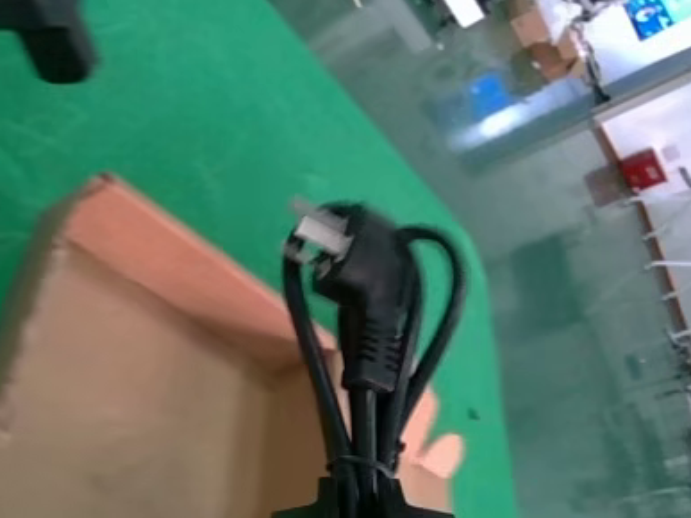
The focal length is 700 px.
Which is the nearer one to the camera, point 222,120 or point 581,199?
point 222,120

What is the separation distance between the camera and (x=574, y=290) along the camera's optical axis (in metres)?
4.219

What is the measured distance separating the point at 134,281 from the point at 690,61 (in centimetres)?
648.9

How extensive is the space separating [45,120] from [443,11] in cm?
426.5

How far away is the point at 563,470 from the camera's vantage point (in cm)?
294.3

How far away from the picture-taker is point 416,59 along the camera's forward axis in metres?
3.636

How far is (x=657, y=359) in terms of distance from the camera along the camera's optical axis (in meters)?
5.037

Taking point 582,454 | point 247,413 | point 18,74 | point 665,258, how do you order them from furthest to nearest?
1. point 665,258
2. point 582,454
3. point 247,413
4. point 18,74

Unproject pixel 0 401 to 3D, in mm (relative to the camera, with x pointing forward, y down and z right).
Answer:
(237, 48, -118)

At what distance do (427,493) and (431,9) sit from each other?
4067 millimetres

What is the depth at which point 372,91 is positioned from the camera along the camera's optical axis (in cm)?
301.7

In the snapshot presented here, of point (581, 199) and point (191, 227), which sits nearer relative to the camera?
point (191, 227)

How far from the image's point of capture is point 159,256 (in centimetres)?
35.4

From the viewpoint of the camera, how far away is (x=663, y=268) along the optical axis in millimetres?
5765

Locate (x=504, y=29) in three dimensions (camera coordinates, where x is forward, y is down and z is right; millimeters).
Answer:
(5413, -1783, 1232)

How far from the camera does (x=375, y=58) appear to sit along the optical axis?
3.215m

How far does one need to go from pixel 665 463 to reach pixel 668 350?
1.404m

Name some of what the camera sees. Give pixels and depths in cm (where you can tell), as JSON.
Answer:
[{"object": "box floor", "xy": [125, 431], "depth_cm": 33.4}, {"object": "looped cord", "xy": [374, 306]}]
